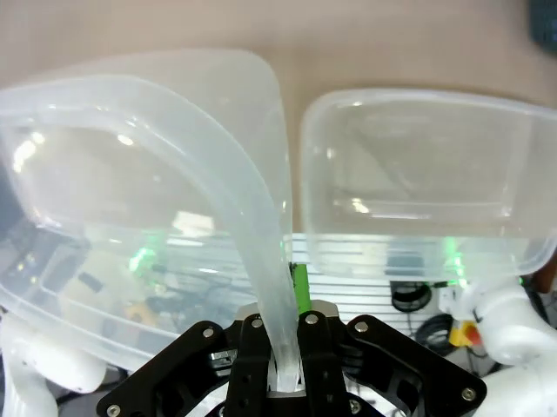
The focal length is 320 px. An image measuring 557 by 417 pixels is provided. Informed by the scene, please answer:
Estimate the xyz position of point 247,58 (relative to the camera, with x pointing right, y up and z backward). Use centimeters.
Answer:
(-3.6, 18.1, -33.5)

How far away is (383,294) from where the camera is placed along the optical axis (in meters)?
0.589

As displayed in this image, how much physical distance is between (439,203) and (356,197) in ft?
0.387

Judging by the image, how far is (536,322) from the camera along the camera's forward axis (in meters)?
0.364

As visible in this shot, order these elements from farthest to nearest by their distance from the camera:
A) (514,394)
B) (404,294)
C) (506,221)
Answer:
1. (404,294)
2. (506,221)
3. (514,394)

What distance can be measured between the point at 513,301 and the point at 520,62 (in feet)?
1.220

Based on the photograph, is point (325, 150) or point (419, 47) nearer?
point (419, 47)

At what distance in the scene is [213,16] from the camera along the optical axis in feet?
1.029

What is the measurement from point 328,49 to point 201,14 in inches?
6.14

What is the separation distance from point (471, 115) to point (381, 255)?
0.779 ft

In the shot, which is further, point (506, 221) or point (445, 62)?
point (506, 221)

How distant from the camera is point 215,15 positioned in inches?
12.32

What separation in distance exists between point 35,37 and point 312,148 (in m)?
0.487

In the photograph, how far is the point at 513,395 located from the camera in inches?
11.58

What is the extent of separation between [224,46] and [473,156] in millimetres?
338

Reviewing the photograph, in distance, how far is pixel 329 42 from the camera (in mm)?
313

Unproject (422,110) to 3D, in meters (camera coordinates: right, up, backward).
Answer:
(0.171, 0.124, -0.335)

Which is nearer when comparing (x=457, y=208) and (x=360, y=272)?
(x=457, y=208)

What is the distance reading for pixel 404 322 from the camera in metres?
0.699

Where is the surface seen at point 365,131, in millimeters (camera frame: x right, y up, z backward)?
(104, 100, -362)

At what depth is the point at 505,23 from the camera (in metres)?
0.253

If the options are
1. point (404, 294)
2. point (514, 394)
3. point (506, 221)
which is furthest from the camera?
point (404, 294)

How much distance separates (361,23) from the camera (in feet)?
0.968
